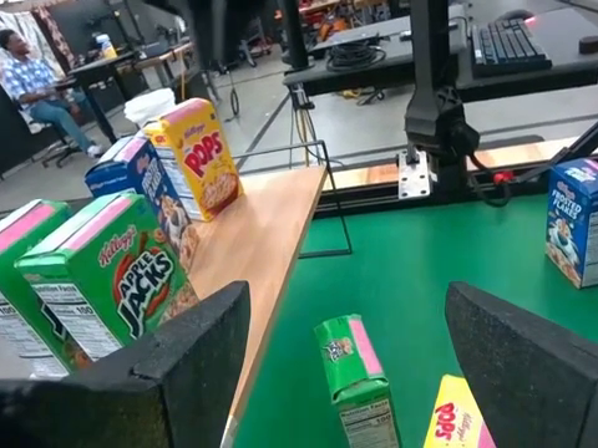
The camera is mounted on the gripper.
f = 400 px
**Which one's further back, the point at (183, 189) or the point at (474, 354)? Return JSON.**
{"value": "point at (183, 189)"}

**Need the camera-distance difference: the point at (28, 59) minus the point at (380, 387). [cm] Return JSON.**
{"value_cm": 384.1}

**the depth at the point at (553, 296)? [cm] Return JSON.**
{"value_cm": 43.4}

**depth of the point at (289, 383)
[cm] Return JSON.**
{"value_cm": 43.8}

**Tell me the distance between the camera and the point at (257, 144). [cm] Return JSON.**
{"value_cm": 347.9}

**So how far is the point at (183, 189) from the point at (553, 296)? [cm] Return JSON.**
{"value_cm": 43.0}

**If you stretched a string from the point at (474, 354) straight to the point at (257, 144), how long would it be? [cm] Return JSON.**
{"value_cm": 348.4}

